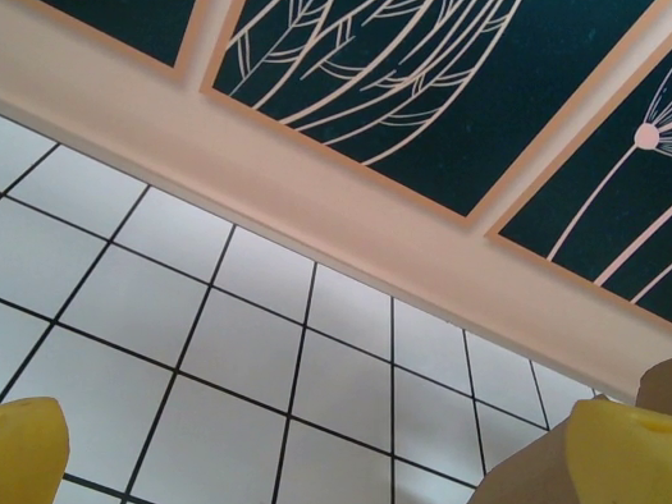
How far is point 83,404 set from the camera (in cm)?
34.3

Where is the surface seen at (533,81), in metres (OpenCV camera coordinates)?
(0.183, -0.159, 0.475)

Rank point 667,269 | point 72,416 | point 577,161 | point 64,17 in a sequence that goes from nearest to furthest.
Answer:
point 72,416
point 64,17
point 577,161
point 667,269

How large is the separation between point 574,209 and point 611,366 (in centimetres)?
27.0

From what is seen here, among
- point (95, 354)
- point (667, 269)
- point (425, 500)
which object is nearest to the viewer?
point (95, 354)

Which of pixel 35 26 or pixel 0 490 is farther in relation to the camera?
pixel 35 26

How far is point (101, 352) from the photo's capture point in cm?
37.6

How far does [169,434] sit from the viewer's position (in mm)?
360

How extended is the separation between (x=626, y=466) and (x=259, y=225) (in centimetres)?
50.9

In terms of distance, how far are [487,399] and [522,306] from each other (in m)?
0.147

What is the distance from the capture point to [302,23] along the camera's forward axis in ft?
1.501

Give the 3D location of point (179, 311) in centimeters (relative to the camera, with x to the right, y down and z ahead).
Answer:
(-13.7, 5.2, 43.7)

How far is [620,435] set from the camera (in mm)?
83

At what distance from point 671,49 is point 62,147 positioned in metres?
0.580

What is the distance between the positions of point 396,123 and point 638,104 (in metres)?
0.223

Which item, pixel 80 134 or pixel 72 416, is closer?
pixel 72 416

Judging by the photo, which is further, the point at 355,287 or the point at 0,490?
the point at 355,287

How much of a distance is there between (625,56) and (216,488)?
0.491 meters

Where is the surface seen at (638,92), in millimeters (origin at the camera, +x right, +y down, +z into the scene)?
(278, -147, 474)

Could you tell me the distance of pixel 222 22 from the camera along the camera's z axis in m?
0.461

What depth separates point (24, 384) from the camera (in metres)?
0.333

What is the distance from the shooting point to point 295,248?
0.570 metres

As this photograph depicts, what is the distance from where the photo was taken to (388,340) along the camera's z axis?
541 millimetres
